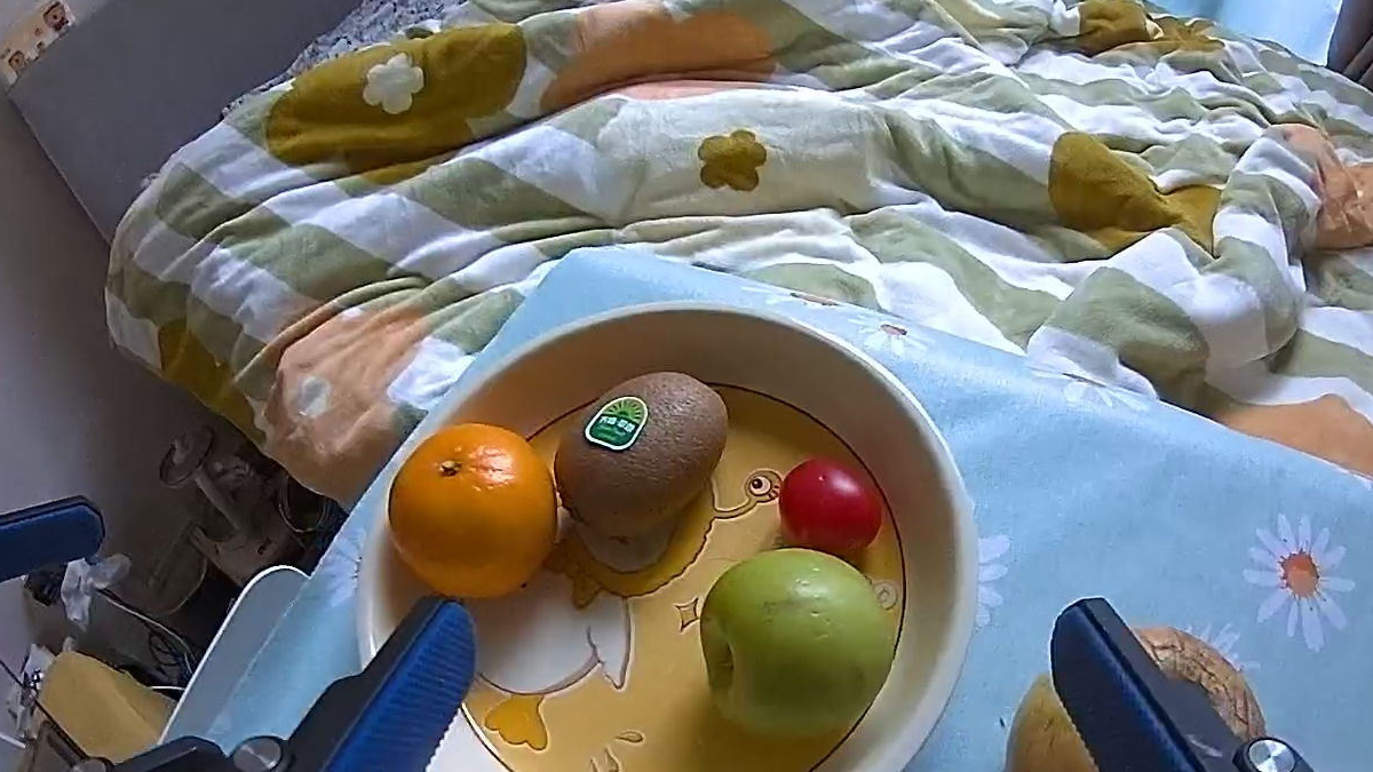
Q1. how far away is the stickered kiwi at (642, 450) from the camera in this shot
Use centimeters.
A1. 21.8 cm or so.

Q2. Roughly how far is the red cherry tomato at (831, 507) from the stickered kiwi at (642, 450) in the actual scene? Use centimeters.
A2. ~6.1 cm

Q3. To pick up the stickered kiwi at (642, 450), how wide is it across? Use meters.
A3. It's about 0.061 m across.

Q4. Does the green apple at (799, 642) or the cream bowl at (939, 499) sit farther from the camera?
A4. The cream bowl is the farther one.

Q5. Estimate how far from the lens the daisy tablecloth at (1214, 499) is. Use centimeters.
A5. Depth: 22.6 cm.

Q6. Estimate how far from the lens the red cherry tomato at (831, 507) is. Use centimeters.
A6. 21.3 cm.

